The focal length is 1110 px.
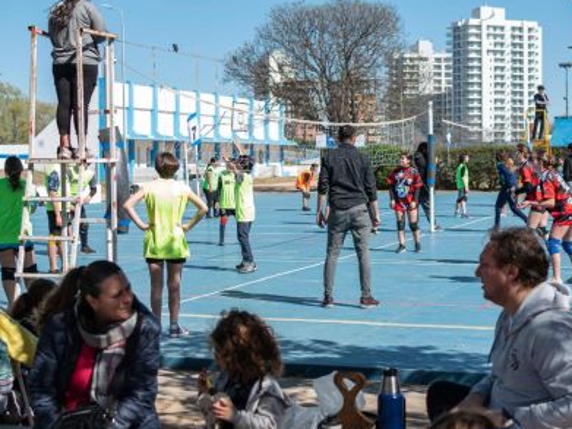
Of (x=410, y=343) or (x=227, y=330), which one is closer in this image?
(x=227, y=330)

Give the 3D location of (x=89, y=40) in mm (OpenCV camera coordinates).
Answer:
(-1720, -1527, 9708)

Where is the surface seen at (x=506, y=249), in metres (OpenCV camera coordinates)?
(0.93, 0.15, 4.64)

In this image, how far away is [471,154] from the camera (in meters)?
56.1

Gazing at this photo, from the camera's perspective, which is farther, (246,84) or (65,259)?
(246,84)

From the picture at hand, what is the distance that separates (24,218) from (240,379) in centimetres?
740

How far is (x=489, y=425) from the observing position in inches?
147

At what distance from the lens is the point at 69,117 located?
1001cm

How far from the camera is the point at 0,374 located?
5.94 meters

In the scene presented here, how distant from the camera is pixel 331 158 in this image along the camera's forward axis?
12965mm

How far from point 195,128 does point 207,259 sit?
22246 millimetres

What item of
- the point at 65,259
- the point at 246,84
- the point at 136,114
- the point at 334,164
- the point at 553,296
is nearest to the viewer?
the point at 553,296

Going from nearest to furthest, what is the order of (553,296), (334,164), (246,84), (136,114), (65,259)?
1. (553,296)
2. (65,259)
3. (334,164)
4. (136,114)
5. (246,84)

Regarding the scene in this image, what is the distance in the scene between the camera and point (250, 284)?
15.9 m

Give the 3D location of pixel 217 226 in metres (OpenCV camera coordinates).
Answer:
(-1.80, 0.31, 29.04)

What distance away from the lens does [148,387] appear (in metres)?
5.20

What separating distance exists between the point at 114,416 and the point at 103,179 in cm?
1642

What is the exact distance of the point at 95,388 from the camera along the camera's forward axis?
5135mm

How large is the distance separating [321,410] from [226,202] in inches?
621

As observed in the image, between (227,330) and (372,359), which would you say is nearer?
(227,330)

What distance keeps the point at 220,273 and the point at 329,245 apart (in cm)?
466

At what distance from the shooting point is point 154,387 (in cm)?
524

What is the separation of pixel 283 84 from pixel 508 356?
66840 mm
